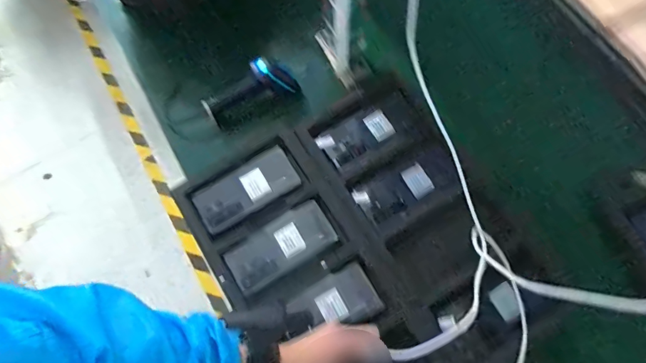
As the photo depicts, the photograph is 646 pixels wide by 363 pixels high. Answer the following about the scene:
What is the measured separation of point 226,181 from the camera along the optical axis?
72.3 cm

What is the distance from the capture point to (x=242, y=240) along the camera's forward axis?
696mm

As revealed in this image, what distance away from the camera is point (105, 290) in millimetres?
428

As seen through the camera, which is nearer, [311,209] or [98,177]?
[311,209]

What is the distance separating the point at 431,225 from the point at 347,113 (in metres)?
0.245

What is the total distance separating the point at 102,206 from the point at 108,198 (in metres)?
0.031

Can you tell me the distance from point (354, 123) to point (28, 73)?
5.109ft

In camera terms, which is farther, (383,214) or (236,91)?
(236,91)

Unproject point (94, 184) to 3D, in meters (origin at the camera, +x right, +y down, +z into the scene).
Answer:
(-0.808, 0.011, 1.557)

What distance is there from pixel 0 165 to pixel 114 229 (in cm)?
49.1

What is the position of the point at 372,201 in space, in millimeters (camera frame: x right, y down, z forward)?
(81, 33, 720)

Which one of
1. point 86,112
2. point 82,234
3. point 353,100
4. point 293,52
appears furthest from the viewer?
point 86,112

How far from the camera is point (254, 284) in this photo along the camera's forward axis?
0.674 m

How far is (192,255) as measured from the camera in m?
1.493

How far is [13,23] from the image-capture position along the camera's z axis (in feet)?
5.578

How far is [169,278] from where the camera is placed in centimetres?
146.3

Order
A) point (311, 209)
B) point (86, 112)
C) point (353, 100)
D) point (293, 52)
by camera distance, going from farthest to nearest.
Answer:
point (86, 112) → point (293, 52) → point (353, 100) → point (311, 209)

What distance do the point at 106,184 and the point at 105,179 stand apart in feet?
0.077

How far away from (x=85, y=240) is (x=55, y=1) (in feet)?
3.023

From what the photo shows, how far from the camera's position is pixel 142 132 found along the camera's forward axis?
5.439ft

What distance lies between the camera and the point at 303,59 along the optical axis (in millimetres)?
863

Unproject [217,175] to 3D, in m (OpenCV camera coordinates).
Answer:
(-0.177, -0.010, 0.742)

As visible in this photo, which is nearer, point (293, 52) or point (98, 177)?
point (293, 52)
